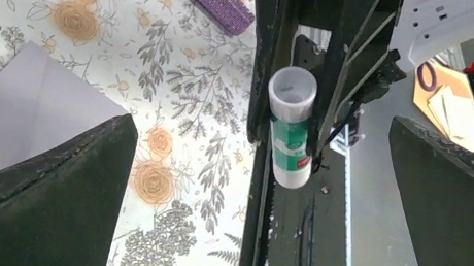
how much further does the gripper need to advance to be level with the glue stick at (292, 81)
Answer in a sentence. The glue stick is 3.2 centimetres ahead.
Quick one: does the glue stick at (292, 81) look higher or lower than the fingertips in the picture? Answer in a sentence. The glue stick at (292, 81) is higher in the picture.
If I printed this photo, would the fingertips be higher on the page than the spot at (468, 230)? Yes.
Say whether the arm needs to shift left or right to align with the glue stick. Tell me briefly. Right, that's it.
